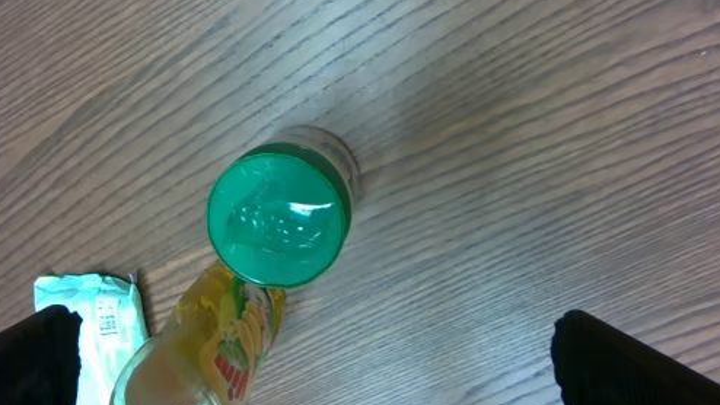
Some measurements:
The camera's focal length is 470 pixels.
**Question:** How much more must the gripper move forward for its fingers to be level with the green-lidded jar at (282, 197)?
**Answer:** 11.3 centimetres or so.

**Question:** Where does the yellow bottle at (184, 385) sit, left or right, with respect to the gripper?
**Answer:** Easy: left.

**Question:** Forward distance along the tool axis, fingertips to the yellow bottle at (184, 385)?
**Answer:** About 7.7 centimetres.

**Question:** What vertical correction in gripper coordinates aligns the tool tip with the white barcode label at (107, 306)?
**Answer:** It's 14.4 centimetres down.

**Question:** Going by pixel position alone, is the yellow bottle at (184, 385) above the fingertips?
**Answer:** No.

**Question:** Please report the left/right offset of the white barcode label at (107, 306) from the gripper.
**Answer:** Estimate: 14.5 centimetres left.

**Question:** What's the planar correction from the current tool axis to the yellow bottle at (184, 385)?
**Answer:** It's 6.4 centimetres left and 10.7 centimetres down in the gripper's frame.

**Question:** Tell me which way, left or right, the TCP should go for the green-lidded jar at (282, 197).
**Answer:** Easy: left.

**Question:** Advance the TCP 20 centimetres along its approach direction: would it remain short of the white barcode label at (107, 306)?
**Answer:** no

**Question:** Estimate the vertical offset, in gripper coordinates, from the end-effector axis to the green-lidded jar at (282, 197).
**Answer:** It's 3.2 centimetres down.

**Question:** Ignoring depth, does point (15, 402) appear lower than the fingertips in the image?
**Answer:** Yes.

